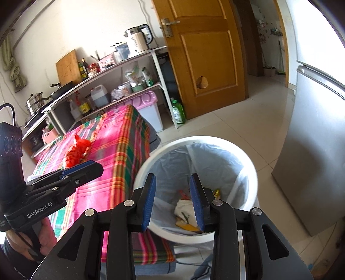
Operator: Tell me which of the white paper bag at <185, 210> and the point at <193, 115> is more distant from the lens.
Robot: the point at <193, 115>
Operator: So which is further, the point at <113, 184> or the point at <189, 148>?
Robot: the point at <189, 148>
Operator: Estimate how far from the lens the point at <205, 132> is.
Robot: 109.6 centimeters
Operator: Identify whichever of the point at <186, 168> and the point at <194, 231> lies farther from the camera.
Robot: the point at <186, 168>
Operator: Camera distance of the point at <230, 51>?
Robot: 96.5 centimeters
Operator: Tell me the distance between the white paper bag at <185, 210> and the point at <194, 231>.
Robot: 7.3 centimeters
